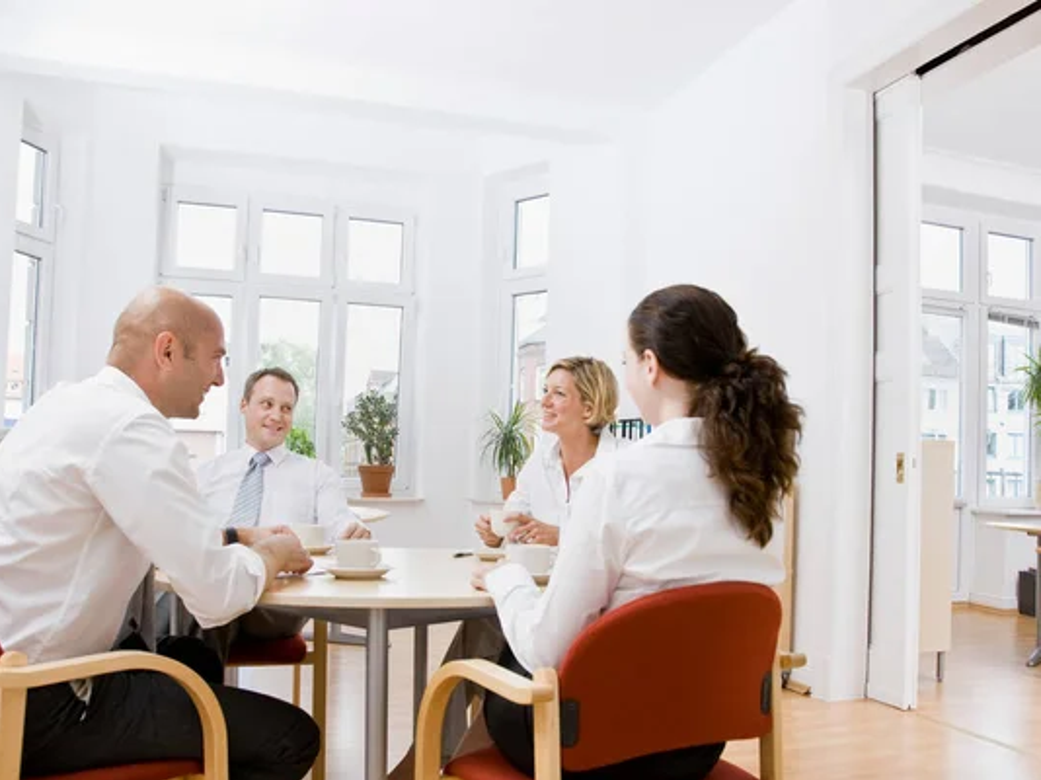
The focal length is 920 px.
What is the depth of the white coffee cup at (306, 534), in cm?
221.5
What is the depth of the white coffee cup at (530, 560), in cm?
192.5
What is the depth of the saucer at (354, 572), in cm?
193.5
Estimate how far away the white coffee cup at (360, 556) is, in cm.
195.1
